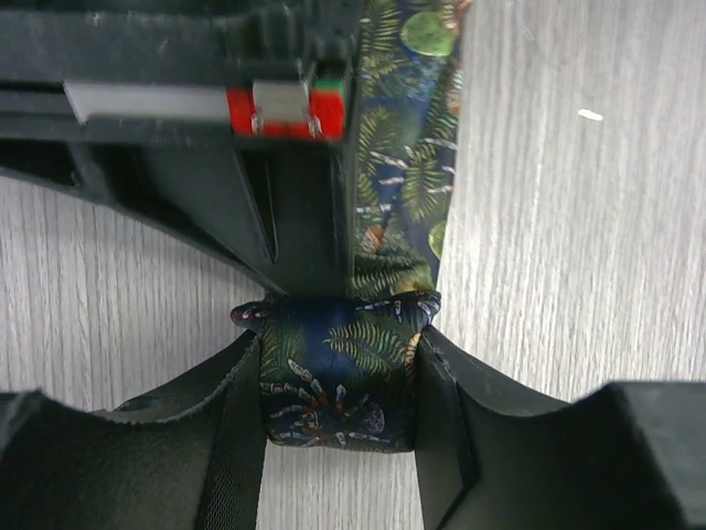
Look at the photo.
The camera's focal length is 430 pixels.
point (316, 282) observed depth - 12.8 centimetres
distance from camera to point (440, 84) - 14.5 centimetres
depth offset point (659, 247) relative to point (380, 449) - 4.9 centimetres
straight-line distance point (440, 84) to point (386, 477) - 15.1 centimetres
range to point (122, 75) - 6.9 centimetres
